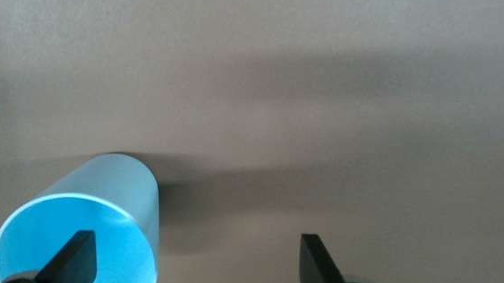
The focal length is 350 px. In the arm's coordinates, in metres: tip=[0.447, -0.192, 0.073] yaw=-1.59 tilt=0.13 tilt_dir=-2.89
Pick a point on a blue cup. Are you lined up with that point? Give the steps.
Blue cup: pixel (106, 197)
Spot straight below the gripper: (201, 185)
Gap right in the picture: about -0.042 m
Gap up in the picture: about 0.028 m (measured parallel to the ground, though from here the point appears below the landing spot)
Picture right, in the arm's axes = (cos(yaw), sin(yaw)) = (cos(-1.59), sin(-1.59)) = (-0.019, -1.000)
Picture up, in the arm's axes = (-sin(yaw), cos(yaw)) = (1.000, -0.019)
Move = gap right * picture right + gap up * picture up = -0.042 * (-0.019, -1.000) + 0.028 * (1.000, -0.019) = (0.029, 0.041) m
Goal = tip + move = (0.447, -0.192) + (0.029, 0.041) = (0.476, -0.151) m
Distance to move = sqrt(0.029^2 + 0.041^2) = 0.050 m
Lined up (within 0.02 m)? 0.050 >= 0.02, so no
